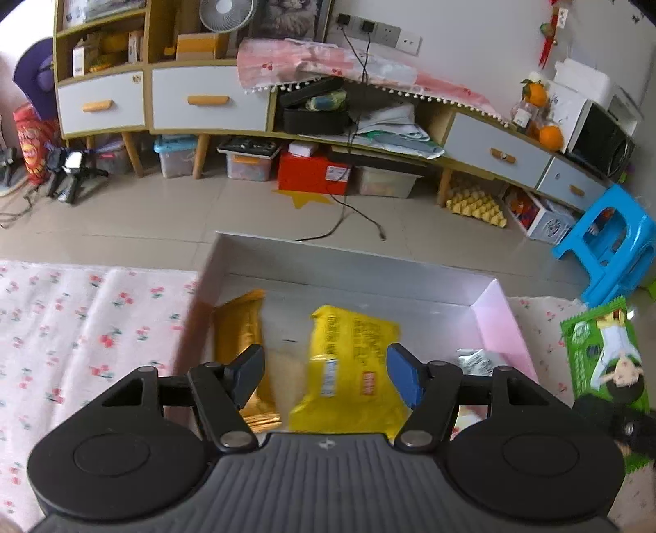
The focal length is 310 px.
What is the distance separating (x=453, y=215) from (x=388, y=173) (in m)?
0.31

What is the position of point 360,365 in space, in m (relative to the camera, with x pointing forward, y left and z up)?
(0.167, -0.020, -0.049)

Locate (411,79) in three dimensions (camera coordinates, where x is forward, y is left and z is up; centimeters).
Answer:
(73.5, -25.3, 58.6)

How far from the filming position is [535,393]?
0.07 metres

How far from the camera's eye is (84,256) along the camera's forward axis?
647mm

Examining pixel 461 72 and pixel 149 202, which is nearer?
pixel 149 202

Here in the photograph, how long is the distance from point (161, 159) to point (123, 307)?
34.16 inches

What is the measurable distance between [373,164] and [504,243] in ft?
1.96

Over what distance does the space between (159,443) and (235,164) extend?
3.221ft

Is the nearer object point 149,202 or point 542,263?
point 149,202

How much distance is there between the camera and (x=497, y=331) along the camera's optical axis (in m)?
0.24

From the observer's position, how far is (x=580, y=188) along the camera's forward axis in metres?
0.94

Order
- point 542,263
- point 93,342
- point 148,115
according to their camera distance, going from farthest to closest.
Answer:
point 542,263 > point 148,115 > point 93,342

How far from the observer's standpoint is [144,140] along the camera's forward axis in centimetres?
84.9

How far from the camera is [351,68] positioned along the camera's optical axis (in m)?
0.70

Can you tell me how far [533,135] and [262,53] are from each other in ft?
3.19

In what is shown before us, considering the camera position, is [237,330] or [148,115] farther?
[148,115]

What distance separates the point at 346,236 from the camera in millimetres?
858

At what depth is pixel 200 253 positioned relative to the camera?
73.7 cm

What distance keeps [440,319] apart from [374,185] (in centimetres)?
81.6

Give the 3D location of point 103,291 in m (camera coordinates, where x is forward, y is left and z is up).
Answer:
(0.212, 0.191, -0.011)

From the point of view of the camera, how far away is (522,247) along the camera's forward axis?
104.5cm

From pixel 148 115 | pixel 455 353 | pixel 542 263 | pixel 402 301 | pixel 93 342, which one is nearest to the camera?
pixel 93 342
